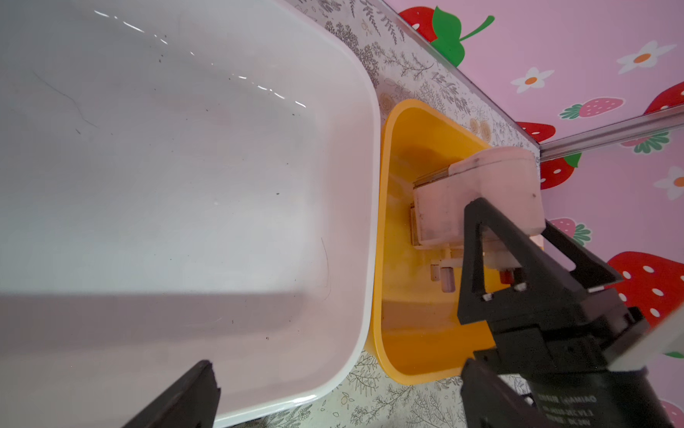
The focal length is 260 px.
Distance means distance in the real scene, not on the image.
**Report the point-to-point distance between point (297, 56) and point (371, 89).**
2.7 inches

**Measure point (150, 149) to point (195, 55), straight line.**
3.1 inches

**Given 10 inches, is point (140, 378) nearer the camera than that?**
yes

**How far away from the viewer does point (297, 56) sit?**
8.5 inches

